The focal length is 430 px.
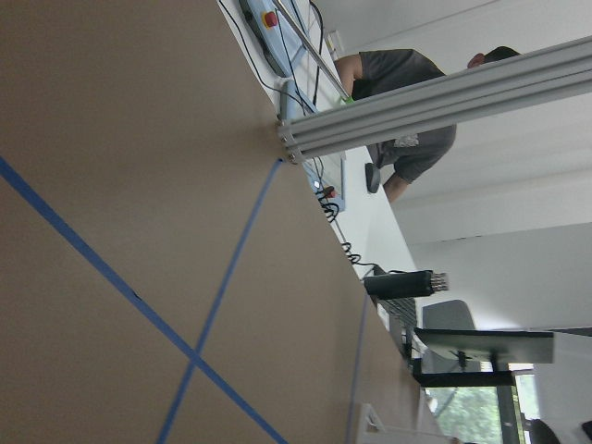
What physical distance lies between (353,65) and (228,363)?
4.642 feet

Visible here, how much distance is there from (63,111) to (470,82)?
0.467 metres

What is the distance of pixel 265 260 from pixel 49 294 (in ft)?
1.011

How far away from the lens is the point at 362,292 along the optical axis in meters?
0.912

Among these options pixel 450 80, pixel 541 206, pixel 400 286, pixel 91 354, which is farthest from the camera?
pixel 541 206

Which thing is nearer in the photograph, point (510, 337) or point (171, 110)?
point (171, 110)

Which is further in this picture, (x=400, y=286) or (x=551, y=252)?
(x=551, y=252)

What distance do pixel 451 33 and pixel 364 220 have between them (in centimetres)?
155.6

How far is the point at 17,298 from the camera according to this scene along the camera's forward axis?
0.298 m

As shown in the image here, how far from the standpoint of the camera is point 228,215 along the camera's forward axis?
533 millimetres

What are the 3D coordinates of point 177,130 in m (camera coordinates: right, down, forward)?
(-0.131, -0.103, 0.473)

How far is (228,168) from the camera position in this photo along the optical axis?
55.0cm

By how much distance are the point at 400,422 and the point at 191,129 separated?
83.2 cm

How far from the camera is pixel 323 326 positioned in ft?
2.370

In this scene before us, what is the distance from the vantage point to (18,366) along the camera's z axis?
11.46 inches

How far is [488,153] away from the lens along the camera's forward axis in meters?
2.769

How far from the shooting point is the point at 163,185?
1.448 feet

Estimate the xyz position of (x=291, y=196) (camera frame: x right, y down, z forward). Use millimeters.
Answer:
(-7, -45, 695)

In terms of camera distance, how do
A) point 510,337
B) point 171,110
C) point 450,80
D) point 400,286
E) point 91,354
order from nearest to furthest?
point 91,354
point 171,110
point 450,80
point 510,337
point 400,286

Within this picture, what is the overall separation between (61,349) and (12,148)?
0.152 m

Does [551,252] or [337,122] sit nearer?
[337,122]

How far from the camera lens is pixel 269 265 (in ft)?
1.971

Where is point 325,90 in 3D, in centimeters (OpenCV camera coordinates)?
(8.0, -37.8, 120.9)
